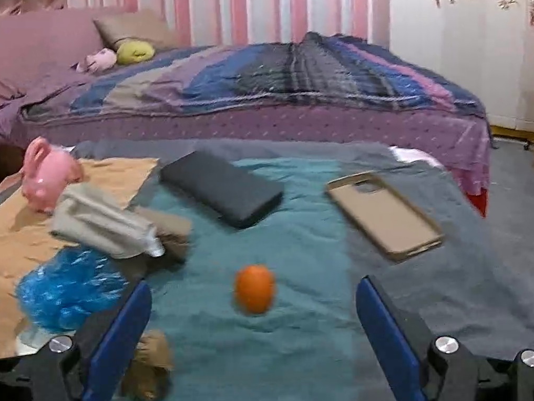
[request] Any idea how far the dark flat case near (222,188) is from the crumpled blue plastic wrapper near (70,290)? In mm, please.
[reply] 217
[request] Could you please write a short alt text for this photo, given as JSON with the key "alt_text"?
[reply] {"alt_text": "A robot gripper's view of assorted small items on a cloth-covered surface, with a bed in the background"}
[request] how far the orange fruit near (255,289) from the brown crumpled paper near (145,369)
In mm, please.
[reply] 100
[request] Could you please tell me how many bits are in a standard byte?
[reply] Eight bits.
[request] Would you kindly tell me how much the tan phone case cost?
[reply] I'm sorry, but I can't tell its price from the photo.
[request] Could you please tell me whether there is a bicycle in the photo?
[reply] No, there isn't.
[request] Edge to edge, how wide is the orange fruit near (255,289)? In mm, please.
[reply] 32
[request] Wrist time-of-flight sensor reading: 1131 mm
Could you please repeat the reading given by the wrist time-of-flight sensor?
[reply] 1131 mm
